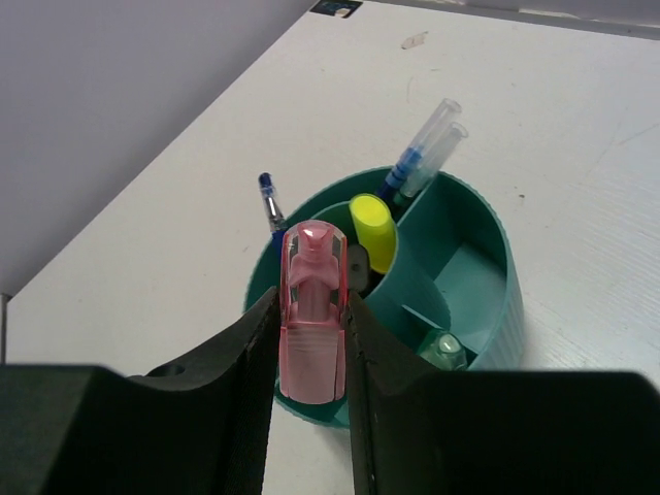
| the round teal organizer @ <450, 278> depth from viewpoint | 26.3 cm |
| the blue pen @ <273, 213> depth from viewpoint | 25.0 cm |
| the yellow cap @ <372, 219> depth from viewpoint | 17.8 cm |
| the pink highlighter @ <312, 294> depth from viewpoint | 13.9 cm |
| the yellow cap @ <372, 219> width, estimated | 1.7 cm |
